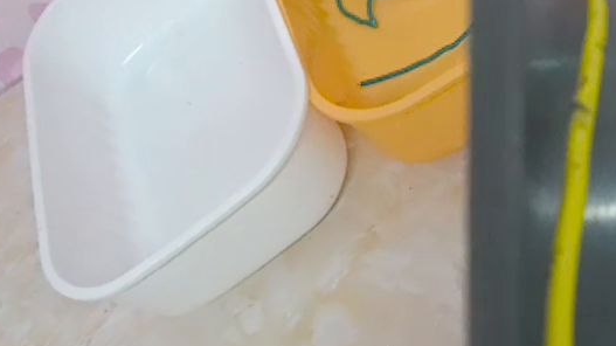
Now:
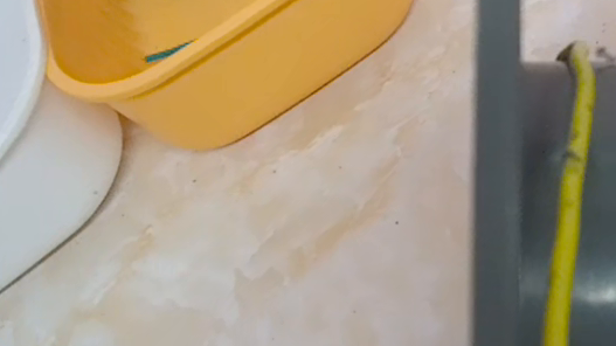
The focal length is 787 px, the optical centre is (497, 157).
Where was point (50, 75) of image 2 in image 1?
[314, 100]
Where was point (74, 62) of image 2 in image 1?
[325, 89]
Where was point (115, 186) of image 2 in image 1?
[342, 190]
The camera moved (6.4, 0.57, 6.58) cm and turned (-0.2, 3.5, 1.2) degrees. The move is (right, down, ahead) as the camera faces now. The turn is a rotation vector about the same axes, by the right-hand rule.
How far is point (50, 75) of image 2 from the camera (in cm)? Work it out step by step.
Same point in image 1: (314, 100)
Lens distortion: small
Without the rotation = (314, 100) rotated by (0.2, -3.5, -1.2) degrees = (261, 101)
Disparity in x = 261 − 50 = 211 px
Pixels from centre = 261 − 497 = -236 px
Depth = (focal length × move right − pixels from centre × move ahead) / disparity = (787 × 6.4 − (-236) × 6.58) / 211 = (5036.8 − (-1552.88)) / 211 = 6589.68 / 211 = 31.2 cm
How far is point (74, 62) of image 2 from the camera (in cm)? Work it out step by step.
Same point in image 1: (325, 89)
Lens distortion: small
Without the rotation = (325, 89) rotated by (0.2, -3.5, -1.2) degrees = (272, 89)
Disparity in x = 272 − 74 = 198 px
Pixels from centre = 272 − 497 = -225 px
Depth = (focal length × move right − pixels from centre × move ahead) / disparity = (787 × 6.4 − (-225) × 6.58) / 198 = (5036.8 − (-1480.5)) / 198 = 6517.3 / 198 = 32.9 cm
